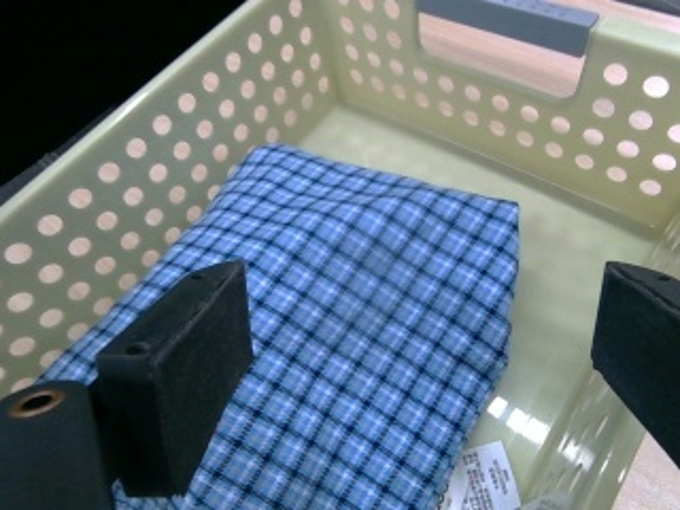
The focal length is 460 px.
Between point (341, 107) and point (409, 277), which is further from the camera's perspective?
point (341, 107)

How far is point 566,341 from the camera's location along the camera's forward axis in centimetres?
18.6

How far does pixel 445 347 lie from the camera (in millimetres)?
173

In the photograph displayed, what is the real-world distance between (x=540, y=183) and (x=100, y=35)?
124.1cm

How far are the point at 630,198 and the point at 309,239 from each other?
0.482ft

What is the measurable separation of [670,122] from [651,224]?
0.053 metres

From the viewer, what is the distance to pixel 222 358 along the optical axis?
0.087m

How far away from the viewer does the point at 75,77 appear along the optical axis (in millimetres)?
1169

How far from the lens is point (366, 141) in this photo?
0.267 m

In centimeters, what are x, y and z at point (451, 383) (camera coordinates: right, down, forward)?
(4.2, 4.8, 17.1)

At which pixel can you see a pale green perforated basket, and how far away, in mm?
(676, 117), 161 mm

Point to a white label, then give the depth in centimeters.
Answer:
[487,474], 16.7 centimeters

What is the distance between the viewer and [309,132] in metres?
0.278

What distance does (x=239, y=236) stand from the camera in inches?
7.14

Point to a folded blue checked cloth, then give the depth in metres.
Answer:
[355,328], 0.175 metres

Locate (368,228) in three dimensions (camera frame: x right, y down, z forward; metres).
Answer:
(0.011, -0.010, 0.179)

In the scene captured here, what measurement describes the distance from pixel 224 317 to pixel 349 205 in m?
0.105

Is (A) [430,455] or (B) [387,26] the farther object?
(B) [387,26]

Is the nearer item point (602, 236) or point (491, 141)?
point (602, 236)

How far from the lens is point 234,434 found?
152mm
